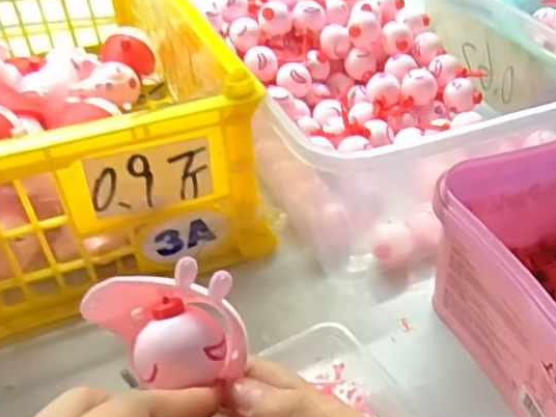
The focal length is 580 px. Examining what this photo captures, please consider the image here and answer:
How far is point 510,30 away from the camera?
1.711 ft

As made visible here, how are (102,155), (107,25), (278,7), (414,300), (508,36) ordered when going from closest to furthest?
1. (102,155)
2. (414,300)
3. (508,36)
4. (278,7)
5. (107,25)

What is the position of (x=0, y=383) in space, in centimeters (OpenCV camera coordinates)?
(-17.4, 11.2, 40.2)

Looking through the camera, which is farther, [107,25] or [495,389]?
[107,25]

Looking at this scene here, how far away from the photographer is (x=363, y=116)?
0.567m

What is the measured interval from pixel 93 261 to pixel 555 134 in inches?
14.67

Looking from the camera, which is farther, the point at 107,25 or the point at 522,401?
the point at 107,25

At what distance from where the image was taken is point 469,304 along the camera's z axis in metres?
0.365

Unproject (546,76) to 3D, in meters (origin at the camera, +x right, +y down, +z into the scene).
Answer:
(0.235, -0.117, 0.487)

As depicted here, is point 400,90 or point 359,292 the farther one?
point 400,90

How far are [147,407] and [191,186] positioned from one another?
24.1 centimetres

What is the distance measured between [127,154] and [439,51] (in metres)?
0.360

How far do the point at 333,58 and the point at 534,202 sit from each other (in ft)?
0.951

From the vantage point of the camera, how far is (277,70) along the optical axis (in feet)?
1.965

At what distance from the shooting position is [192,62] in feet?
1.805

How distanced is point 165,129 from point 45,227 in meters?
0.099

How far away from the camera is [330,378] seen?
35.6 cm

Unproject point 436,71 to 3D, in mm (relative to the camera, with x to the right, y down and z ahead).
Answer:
(160, -139, 576)

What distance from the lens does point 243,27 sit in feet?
2.011

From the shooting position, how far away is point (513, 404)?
0.345 metres

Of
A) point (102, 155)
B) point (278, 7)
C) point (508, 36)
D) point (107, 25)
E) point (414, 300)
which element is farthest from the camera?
point (107, 25)

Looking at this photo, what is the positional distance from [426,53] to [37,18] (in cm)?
45.0

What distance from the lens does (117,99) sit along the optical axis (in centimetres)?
62.0
